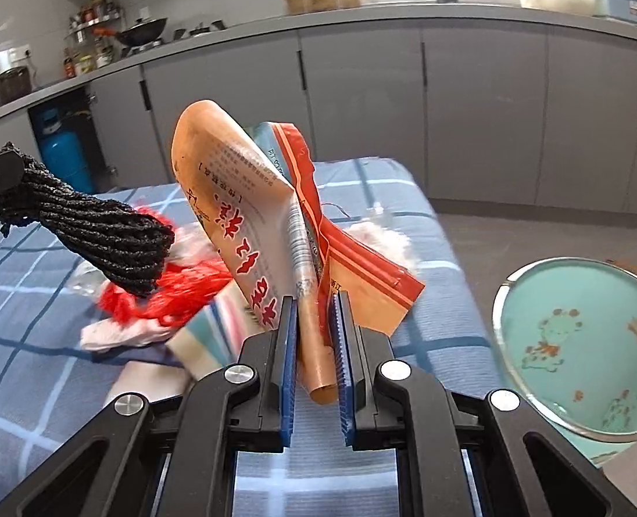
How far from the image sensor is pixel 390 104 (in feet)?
3.704

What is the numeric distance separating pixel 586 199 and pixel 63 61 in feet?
9.779

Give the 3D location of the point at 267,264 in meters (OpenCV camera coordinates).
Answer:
(-0.021, 0.002, 0.149)

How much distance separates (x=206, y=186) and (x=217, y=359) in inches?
4.88

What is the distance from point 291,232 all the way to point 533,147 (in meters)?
1.223

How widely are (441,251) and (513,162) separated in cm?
96.2

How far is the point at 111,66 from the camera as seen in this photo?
1.378m

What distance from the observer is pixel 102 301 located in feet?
0.965

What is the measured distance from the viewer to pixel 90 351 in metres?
0.289

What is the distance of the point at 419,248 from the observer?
374 millimetres

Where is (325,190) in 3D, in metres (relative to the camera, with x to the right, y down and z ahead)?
(0.011, -0.099, 0.515)

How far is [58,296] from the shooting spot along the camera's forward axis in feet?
1.205

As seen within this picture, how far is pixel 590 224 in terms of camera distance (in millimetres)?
1109

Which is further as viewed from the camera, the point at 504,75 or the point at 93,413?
the point at 504,75

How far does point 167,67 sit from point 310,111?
0.702 m

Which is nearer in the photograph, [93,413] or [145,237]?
[145,237]

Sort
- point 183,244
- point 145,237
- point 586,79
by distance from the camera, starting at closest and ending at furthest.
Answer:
point 145,237, point 183,244, point 586,79

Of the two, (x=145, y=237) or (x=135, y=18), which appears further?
(x=135, y=18)

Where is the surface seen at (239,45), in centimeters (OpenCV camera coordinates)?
(-29.7, -79.5, 115.9)

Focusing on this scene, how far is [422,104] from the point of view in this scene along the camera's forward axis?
108.8 centimetres

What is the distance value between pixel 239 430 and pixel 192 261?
0.287 metres

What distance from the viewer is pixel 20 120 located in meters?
1.153

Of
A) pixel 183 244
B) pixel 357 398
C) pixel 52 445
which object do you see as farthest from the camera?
pixel 183 244
